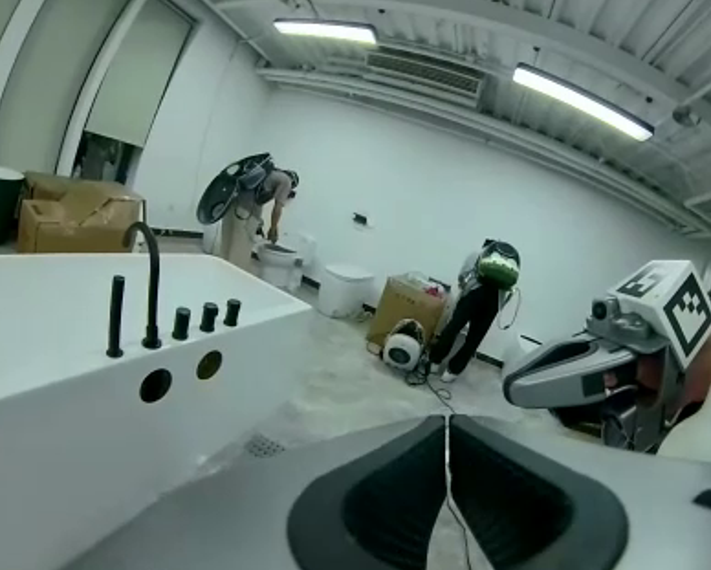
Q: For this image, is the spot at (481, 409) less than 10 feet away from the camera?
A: yes
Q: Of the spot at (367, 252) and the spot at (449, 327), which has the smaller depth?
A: the spot at (449, 327)
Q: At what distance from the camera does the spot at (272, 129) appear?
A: about 12.6 feet
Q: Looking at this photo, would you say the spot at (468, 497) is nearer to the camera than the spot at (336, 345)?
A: yes
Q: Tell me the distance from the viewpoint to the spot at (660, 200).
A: about 5.5 feet
